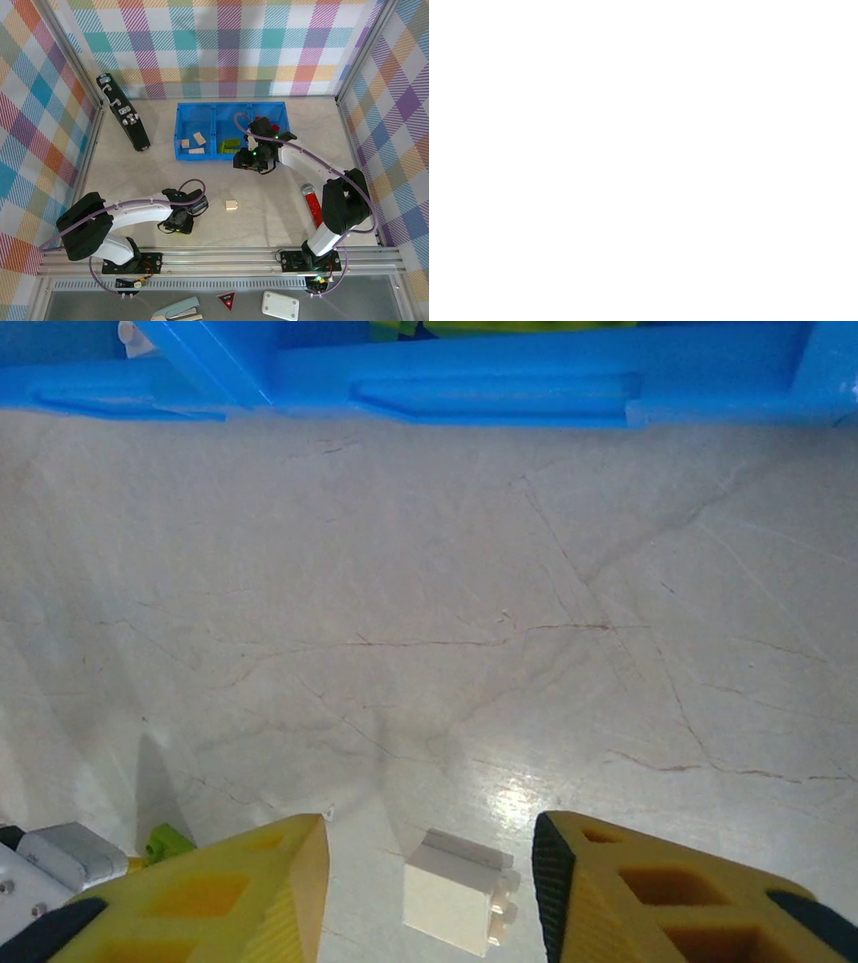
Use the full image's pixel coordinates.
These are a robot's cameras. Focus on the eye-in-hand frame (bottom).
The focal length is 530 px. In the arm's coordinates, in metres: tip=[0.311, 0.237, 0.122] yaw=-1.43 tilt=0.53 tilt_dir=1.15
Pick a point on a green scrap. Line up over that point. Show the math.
Green scrap: pixel (168, 840)
Where the gripper would land: (566, 691)
Gap right in the picture ≈ -0.232 m
Gap up in the picture ≈ -0.122 m
Picture right, in the arm's axes = (cos(yaw), sin(yaw)) = (cos(-1.43), sin(-1.43)) = (0.140, -0.990)
Picture up, in the arm's axes = (-sin(yaw), cos(yaw)) = (0.990, 0.140)
Move = gap right * picture right + gap up * picture up = -0.232 * (0.140, -0.990) + (-0.122) * (0.990, 0.140) = (-0.153, 0.213) m
Target = tip + move = (0.311, 0.237) + (-0.153, 0.213) = (0.158, 0.450) m
Distance to move = sqrt((-0.153)^2 + 0.213^2) = 0.262 m
Lined up to begin with (within 0.02 m)? 0.262 >= 0.02, so no
